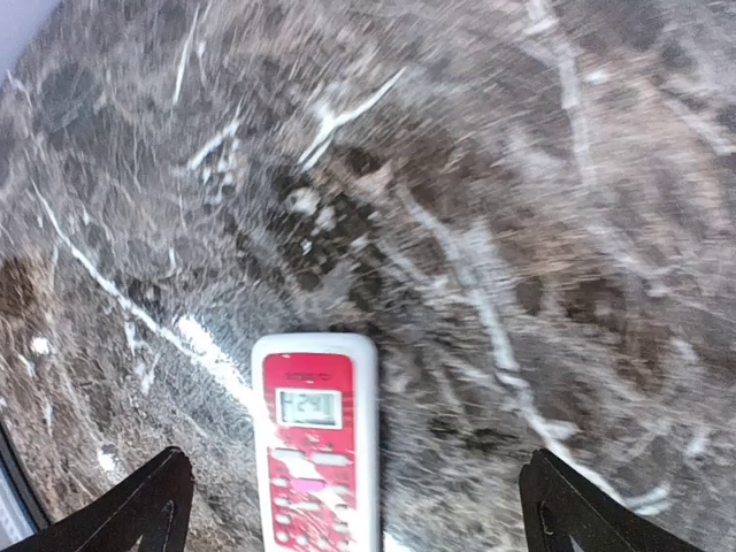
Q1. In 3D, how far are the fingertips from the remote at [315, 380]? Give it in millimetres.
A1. Around 66 millimetres

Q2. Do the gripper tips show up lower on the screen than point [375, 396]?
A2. Yes

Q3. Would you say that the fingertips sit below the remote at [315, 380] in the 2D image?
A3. Yes

